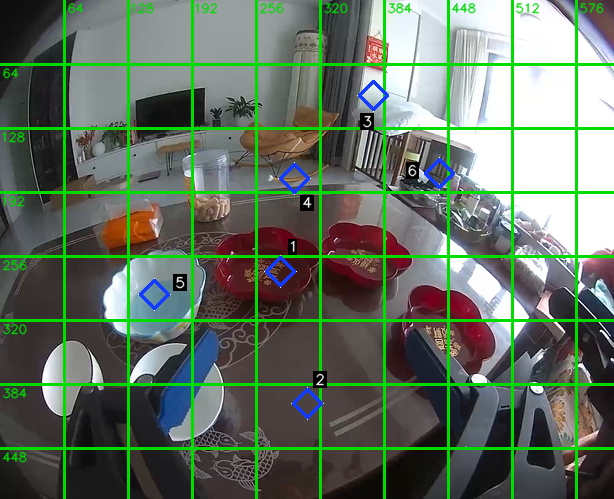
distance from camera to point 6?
approx. 2809 mm

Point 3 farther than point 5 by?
approx. 1673 mm

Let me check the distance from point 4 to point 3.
approx. 1321 mm

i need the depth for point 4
approx. 2077 mm

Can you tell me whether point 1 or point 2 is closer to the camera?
point 2

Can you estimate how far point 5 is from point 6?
approx. 3507 mm

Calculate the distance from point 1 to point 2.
approx. 230 mm

